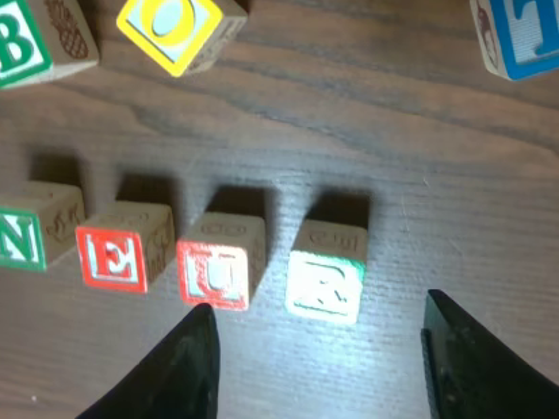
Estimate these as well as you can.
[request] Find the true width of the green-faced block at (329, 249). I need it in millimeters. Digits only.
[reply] 30
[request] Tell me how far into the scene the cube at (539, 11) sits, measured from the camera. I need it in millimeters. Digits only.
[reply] 132
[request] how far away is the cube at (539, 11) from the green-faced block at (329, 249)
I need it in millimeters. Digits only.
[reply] 109
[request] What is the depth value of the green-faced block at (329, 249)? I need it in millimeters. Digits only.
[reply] 175
